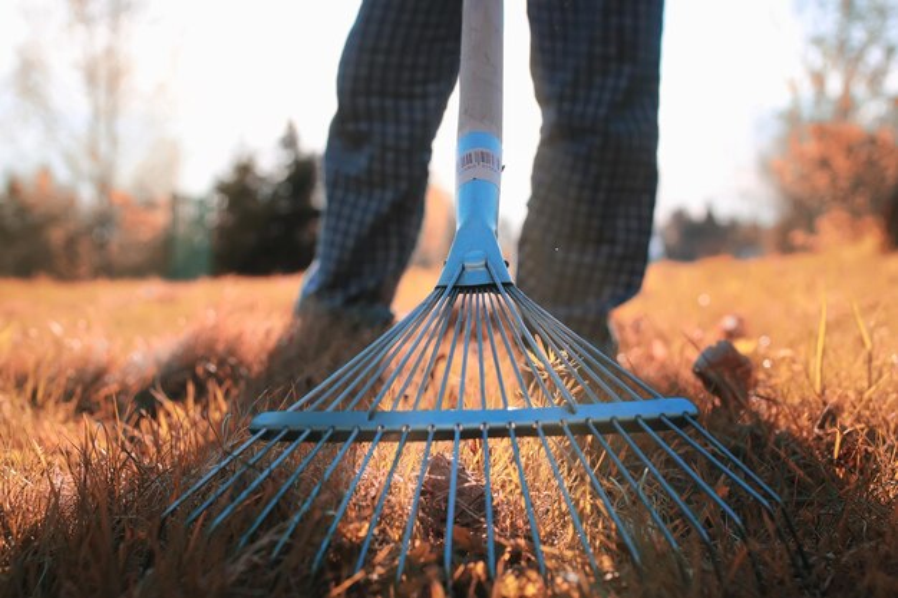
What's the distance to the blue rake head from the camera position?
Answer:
82.3 centimetres
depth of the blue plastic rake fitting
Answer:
101.6 centimetres
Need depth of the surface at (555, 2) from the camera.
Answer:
119.6 centimetres
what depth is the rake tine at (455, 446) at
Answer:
79.3 centimetres
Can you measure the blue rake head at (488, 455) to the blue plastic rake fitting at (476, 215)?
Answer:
25.9 centimetres
